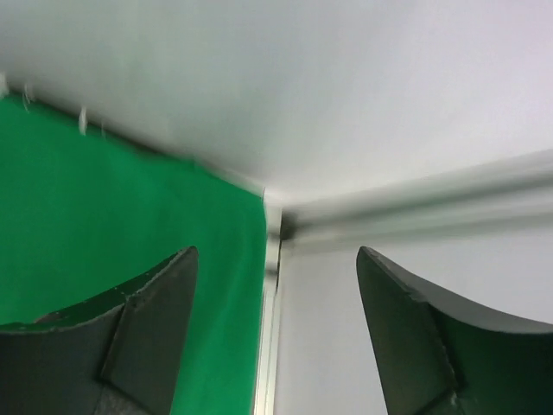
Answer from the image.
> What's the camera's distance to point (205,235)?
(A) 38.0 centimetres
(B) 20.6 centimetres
(B)
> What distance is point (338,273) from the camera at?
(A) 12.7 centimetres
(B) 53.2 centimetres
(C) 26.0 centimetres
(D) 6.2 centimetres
(C)
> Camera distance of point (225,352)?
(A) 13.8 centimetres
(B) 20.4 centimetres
(B)
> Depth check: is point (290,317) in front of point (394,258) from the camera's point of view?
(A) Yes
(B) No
(B)
